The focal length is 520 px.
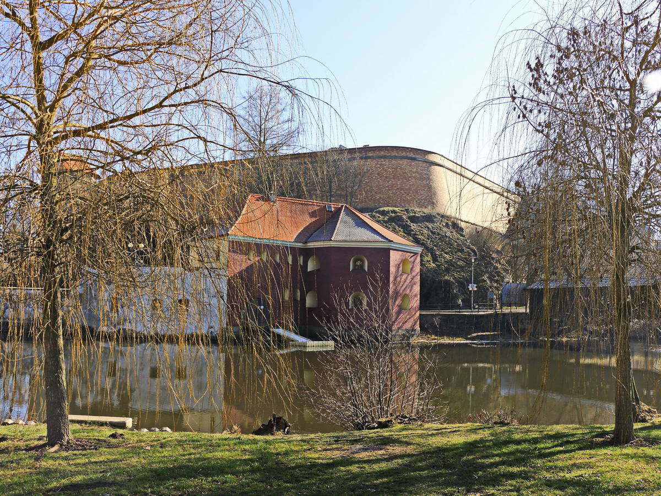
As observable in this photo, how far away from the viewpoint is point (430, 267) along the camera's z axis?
34.5 m

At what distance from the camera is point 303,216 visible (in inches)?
995

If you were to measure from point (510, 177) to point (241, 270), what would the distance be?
7.64ft

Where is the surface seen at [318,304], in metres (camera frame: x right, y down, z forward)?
(-0.56, 2.65, 24.28)

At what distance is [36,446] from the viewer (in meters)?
4.90

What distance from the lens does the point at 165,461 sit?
4.71m

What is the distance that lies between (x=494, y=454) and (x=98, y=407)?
24.3 ft

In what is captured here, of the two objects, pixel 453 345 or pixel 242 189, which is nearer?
pixel 242 189

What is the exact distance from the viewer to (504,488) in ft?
13.8

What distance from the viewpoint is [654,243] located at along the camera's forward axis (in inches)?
172

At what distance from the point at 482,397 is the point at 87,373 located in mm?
10767

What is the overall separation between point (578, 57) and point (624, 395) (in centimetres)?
338

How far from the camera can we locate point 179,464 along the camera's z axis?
4641 millimetres

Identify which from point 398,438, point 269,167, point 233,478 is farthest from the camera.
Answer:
point 398,438

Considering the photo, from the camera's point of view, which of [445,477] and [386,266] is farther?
[386,266]

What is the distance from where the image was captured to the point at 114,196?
354cm

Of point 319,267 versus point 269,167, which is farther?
point 319,267

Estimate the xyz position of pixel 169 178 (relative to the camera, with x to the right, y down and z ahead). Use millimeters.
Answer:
(-1126, -485, 3629)

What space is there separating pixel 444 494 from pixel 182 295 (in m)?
2.55

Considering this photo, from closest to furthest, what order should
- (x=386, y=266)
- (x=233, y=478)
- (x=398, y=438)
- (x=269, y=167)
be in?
(x=269, y=167)
(x=233, y=478)
(x=398, y=438)
(x=386, y=266)

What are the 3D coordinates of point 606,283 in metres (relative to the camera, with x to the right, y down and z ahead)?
(2.74, 0.35, 5.14)

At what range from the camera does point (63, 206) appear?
11.9ft

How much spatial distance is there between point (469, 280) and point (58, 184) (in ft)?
108
